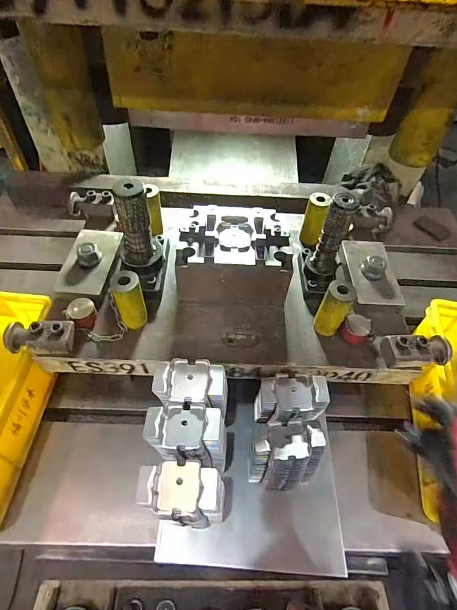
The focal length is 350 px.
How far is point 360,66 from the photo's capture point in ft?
0.898

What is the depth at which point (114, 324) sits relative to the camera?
0.551 m

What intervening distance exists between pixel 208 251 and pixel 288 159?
858mm

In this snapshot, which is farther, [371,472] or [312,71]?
[371,472]

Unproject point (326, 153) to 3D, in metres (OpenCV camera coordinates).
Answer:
(0.343, -0.535, 1.200)

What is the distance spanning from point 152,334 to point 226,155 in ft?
2.945

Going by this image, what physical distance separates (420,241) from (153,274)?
2.427 feet

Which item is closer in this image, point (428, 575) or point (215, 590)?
point (428, 575)

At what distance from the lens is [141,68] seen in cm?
27.1

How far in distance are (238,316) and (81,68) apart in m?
0.393

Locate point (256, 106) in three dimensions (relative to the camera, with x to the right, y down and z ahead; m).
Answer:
(0.025, -0.178, 0.303)

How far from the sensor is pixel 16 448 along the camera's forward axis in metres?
0.529

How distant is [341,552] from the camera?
50.3 cm

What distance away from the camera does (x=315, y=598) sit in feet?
1.859

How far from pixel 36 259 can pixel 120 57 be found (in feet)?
2.185

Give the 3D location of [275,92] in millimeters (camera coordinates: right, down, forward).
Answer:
(40, -182, 290)

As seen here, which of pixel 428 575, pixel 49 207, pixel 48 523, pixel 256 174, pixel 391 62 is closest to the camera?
pixel 391 62

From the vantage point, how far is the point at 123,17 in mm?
224

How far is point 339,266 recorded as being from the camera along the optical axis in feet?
2.175

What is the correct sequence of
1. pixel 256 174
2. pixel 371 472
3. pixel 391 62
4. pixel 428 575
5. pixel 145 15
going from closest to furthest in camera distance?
pixel 145 15, pixel 391 62, pixel 428 575, pixel 371 472, pixel 256 174

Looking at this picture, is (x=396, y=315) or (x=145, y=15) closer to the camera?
(x=145, y=15)

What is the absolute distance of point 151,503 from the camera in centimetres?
38.5

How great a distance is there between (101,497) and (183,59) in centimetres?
57.5
